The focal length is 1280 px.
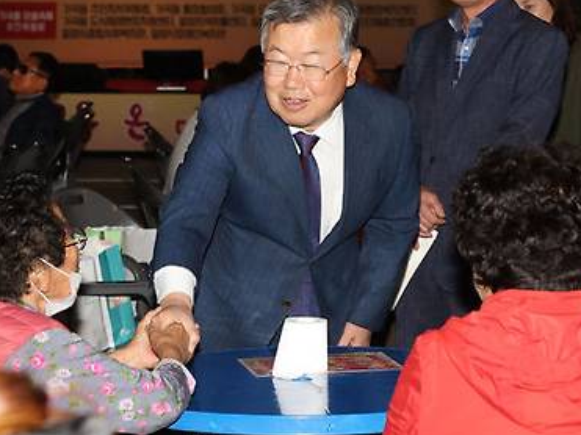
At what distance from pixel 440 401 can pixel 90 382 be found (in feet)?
2.03

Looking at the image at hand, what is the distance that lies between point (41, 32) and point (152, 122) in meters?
1.60

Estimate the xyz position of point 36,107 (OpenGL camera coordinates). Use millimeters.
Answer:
(-1494, 649, -7464)

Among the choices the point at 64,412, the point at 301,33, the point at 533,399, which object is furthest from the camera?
the point at 301,33

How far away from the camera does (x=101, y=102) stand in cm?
1330

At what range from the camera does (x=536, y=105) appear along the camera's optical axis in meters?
3.70

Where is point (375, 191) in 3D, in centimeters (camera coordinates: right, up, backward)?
(21, 6, -315)

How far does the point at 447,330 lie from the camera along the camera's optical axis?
2185mm

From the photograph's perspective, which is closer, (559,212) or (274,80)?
(559,212)

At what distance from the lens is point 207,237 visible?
304cm

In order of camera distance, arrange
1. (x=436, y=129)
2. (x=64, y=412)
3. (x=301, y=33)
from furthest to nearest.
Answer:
(x=436, y=129), (x=301, y=33), (x=64, y=412)

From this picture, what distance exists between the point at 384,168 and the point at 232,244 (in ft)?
1.37

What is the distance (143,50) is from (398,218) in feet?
35.6

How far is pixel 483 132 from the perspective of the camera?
148 inches

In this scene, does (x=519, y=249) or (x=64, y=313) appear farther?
(x=64, y=313)

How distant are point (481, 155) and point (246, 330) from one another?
0.96m

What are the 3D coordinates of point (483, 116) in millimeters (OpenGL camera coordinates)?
(557, 294, -3751)

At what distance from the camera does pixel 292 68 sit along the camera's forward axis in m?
2.85

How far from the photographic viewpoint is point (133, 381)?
2.32m

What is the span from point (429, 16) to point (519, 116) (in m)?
10.1

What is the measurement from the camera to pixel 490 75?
12.3 feet

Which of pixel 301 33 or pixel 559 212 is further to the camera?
pixel 301 33

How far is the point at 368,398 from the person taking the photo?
2597mm
